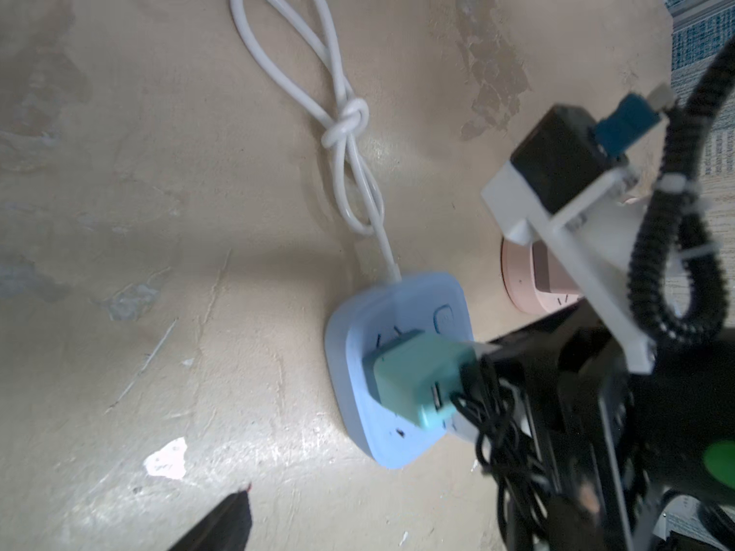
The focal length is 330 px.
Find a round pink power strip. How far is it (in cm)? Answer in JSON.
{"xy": [521, 283], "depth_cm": 29.5}
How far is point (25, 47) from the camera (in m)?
0.12
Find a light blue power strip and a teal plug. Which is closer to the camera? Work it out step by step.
Light blue power strip: at (355, 353), depth ≈ 17.8 cm
Teal plug: at (413, 381), depth ≈ 15.5 cm
Comparison: 15.5 < 17.8
Answer: teal plug
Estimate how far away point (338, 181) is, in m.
0.18
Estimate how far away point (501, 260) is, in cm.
28.4
